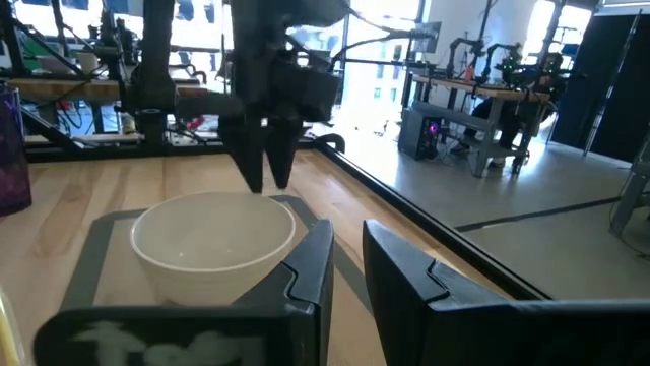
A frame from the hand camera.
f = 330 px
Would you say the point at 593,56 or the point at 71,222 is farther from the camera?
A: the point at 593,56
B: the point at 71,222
A
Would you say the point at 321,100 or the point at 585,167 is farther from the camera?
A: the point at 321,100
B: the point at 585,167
B
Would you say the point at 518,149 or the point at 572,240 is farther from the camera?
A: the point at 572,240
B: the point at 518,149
B
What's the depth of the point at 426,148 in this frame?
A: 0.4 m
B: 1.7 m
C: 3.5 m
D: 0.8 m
C
